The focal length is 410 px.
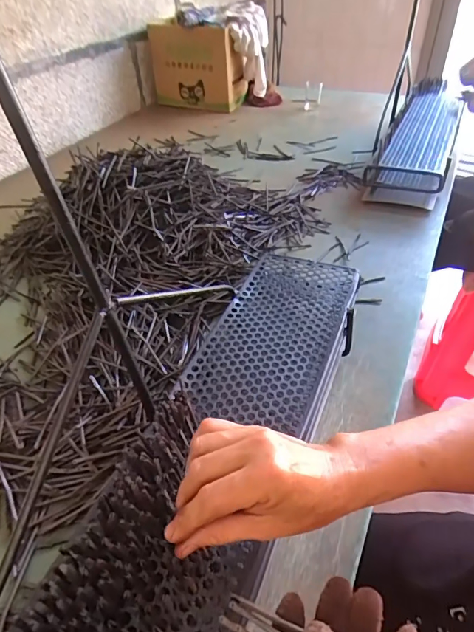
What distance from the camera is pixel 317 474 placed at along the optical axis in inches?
10.62

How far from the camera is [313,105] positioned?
1433mm

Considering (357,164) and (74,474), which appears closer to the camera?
(74,474)

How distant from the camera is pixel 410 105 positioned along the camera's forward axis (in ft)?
3.753

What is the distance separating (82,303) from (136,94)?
1.200 m

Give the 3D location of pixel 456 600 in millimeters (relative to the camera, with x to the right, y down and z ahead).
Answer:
(200, 259, 375)

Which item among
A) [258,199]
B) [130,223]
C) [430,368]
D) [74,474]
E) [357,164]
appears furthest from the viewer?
[430,368]

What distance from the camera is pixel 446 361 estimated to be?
1163 millimetres

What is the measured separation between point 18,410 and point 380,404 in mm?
456

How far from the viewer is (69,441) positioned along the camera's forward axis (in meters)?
0.472

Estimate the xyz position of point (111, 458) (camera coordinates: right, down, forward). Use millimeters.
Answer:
(-140, 160, 460)

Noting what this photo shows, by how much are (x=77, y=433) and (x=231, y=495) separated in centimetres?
29.8

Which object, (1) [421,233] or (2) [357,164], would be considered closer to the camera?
(1) [421,233]

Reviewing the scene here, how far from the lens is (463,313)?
3.483ft

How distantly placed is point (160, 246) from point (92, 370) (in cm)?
25.8

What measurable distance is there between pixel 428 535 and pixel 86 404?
42.2cm

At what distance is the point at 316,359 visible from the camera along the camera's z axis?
46.0 centimetres

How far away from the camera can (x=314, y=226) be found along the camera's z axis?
838 mm

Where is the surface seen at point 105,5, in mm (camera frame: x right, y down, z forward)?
(-417, -981, 1302)

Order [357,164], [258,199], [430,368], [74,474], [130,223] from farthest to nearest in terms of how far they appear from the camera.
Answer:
[430,368]
[357,164]
[258,199]
[130,223]
[74,474]

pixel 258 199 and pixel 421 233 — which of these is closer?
pixel 421 233

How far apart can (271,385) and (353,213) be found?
1.883 ft

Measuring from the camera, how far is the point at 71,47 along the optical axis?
121.5 cm
